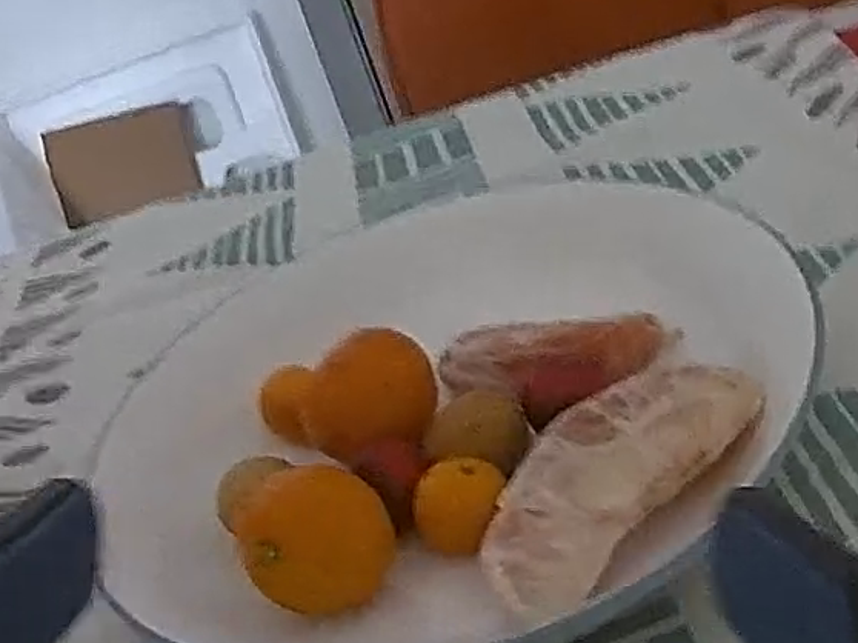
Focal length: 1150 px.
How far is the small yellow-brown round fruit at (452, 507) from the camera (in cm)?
29.6
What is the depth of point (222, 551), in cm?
31.4
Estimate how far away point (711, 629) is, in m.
0.247
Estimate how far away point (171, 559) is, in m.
0.300
